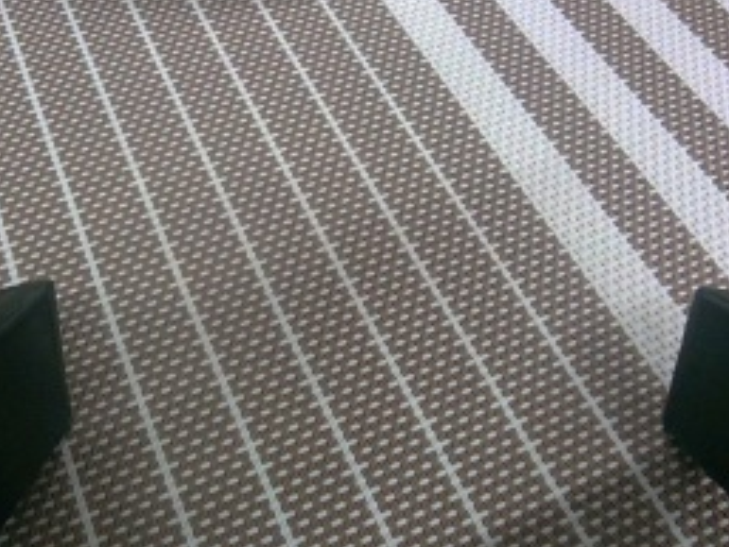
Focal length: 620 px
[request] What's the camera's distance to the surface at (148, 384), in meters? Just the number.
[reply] 0.096
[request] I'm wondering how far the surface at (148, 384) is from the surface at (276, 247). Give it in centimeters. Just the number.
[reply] 3.2
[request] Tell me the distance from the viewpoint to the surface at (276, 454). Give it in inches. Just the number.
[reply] 3.6
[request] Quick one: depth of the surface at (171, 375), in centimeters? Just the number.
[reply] 9.6
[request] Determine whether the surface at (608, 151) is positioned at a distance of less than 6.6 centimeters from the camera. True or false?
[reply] False.
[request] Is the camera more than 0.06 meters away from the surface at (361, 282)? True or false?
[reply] True.
